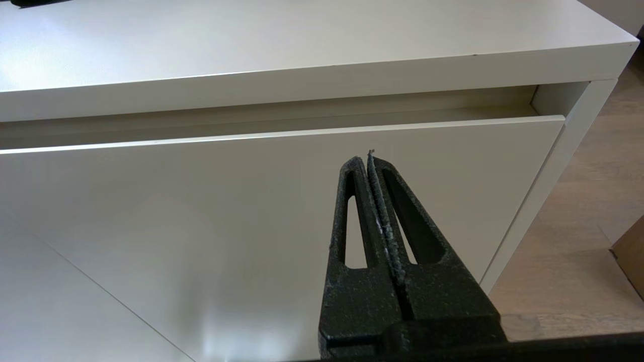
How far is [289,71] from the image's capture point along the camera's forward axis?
0.21m

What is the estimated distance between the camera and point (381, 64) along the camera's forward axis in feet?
0.67
